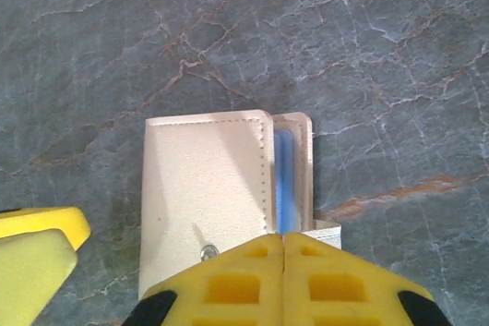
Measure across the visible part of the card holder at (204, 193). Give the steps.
Real size ~ 7.3 cm
Opposite edges: (141, 209), (313, 165)
Apparent size = sqrt((313 - 141)**2 + (209 - 165)**2) = 178 px
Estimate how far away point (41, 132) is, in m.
0.225
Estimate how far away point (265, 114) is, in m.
0.121
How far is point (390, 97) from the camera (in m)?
0.136
